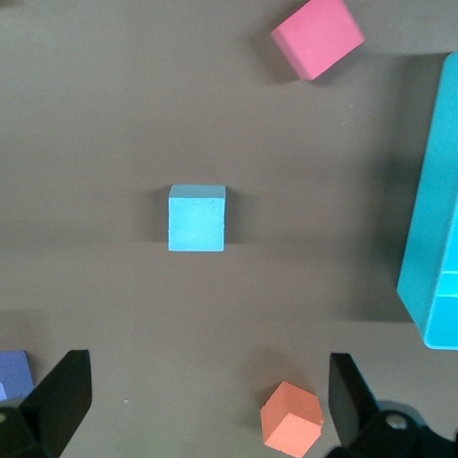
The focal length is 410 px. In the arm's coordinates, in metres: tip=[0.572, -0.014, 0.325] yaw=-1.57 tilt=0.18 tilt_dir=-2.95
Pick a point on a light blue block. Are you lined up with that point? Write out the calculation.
Light blue block: at (197, 206)
Spot straight below the gripper: (218, 194)
Offset right in the picture ≈ -0.022 m
Offset up in the picture ≈ -0.010 m
Picture right, in the arm's axes = (cos(yaw), sin(yaw)) = (cos(-1.57), sin(-1.57)) = (0.001, -1.000)
Picture up, in the arm's axes = (-sin(yaw), cos(yaw)) = (1.000, 0.001)
Move = offset right · picture right + offset up · picture up = -0.022 · (0.001, -1.000) + (-0.010) · (1.000, 0.001) = (-0.010, 0.022) m
New position = tip + move = (0.572, -0.014) + (-0.010, 0.022) = (0.562, 0.008) m
Length of the move = √((-0.010)² + 0.022²) = 0.024 m
Lined up (within 0.02 m)? 0.024 ≥ 0.02, so no
